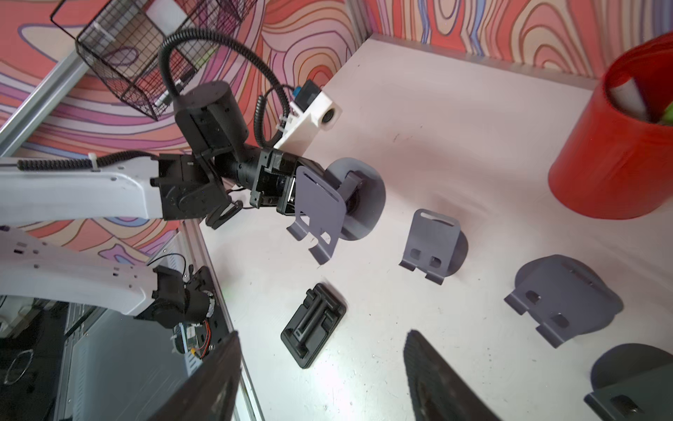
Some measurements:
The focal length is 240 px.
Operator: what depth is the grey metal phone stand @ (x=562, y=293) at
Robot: Estimated at 23.9 cm.
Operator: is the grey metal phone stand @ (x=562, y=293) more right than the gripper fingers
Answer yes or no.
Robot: Yes
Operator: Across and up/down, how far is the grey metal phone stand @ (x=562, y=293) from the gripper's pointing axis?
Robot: Shift 24.0 cm right and 8.9 cm down.
